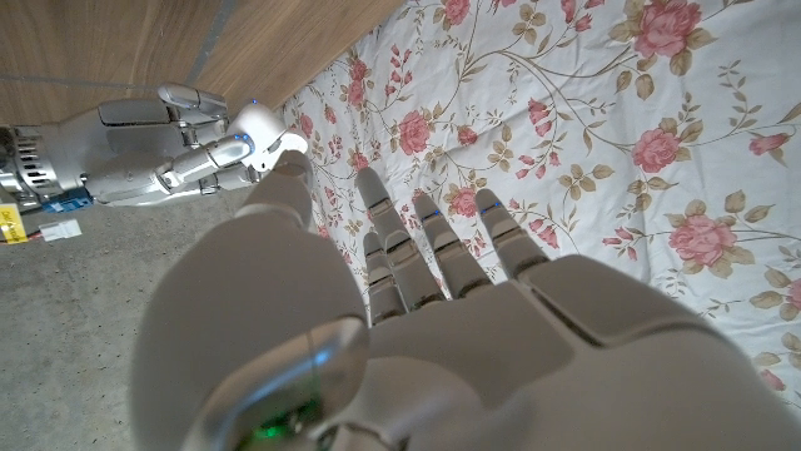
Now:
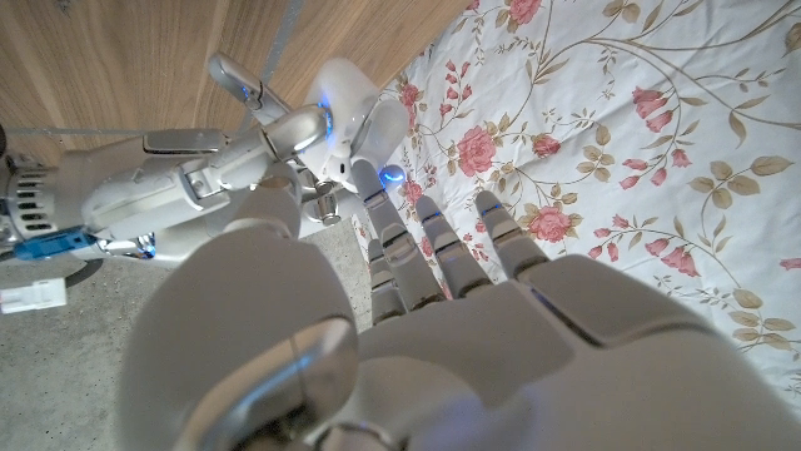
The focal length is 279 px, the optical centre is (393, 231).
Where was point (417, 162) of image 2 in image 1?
[364, 136]
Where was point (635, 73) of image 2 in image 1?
[530, 86]
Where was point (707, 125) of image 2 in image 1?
[571, 136]
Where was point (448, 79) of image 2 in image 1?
[393, 62]
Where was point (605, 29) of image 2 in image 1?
[512, 45]
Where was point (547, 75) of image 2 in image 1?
[471, 75]
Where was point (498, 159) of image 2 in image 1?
[431, 143]
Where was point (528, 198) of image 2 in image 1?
[452, 179]
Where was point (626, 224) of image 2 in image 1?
[517, 206]
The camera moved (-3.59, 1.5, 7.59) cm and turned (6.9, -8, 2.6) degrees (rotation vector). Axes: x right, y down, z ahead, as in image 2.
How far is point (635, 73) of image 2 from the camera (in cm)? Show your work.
In image 1: (530, 86)
Lens distortion: small, but non-square pixels can throw off triangulation
Depth by eye ≈ 34.7 cm
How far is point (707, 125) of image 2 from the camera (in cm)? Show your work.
In image 1: (571, 136)
Lens distortion: small, but non-square pixels can throw off triangulation
Depth by eye ≈ 31.4 cm
